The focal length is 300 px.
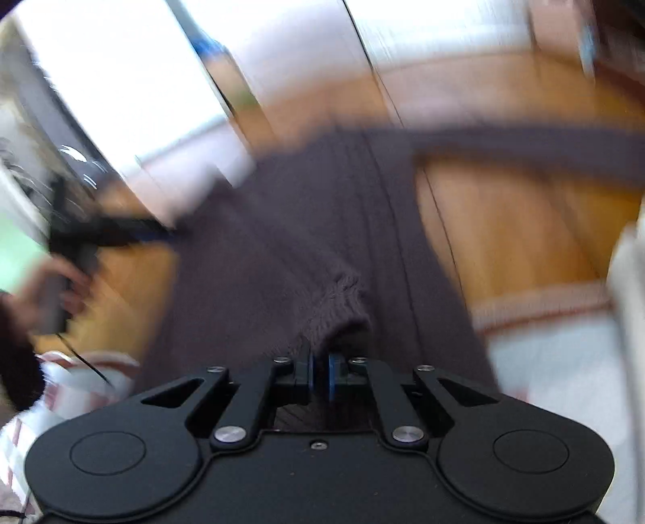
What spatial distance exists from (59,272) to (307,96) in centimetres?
88.3

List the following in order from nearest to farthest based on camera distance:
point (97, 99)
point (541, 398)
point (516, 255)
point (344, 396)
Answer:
point (344, 396) < point (541, 398) < point (516, 255) < point (97, 99)

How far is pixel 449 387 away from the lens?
0.270ft

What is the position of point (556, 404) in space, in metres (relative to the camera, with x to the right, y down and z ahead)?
(0.171, 0.087, 0.145)

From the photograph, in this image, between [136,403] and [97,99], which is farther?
[97,99]

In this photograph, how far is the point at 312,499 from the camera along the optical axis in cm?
4.1

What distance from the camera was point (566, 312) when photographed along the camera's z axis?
0.179m

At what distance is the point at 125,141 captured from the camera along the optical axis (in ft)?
3.869

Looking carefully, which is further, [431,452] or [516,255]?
[516,255]

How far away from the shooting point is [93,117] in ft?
3.490

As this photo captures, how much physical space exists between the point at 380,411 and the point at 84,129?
6.000 ft

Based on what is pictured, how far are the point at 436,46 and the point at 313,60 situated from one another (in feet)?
1.485

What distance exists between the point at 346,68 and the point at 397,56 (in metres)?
0.194

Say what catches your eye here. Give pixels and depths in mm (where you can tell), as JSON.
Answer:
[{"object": "sweater", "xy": [339, 306]}, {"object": "pale striped rug", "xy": [544, 343], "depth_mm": 176}]

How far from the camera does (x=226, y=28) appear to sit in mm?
742

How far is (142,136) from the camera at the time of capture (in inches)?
45.59

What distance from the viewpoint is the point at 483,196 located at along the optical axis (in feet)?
0.961

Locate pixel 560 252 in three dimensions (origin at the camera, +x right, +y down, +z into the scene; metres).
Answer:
(0.236, -0.026, 0.212)
